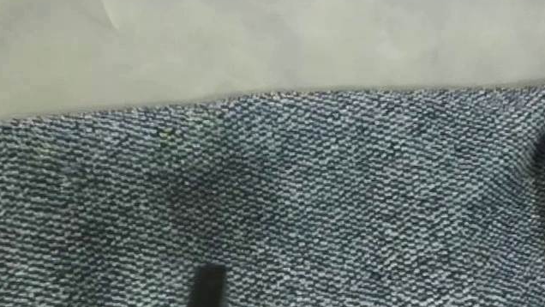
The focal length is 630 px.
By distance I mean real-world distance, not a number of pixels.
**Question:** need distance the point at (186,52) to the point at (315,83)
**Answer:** around 6.6 cm

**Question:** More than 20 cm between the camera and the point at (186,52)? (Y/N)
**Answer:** Y

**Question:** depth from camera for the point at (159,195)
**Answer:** around 27.4 cm

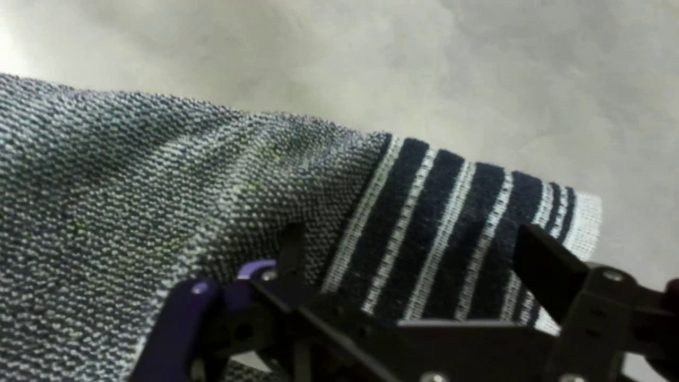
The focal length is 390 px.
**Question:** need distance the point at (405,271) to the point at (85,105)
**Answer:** around 15.2 cm

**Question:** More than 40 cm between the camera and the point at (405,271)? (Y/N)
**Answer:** N

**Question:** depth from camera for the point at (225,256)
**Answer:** around 14.0 cm

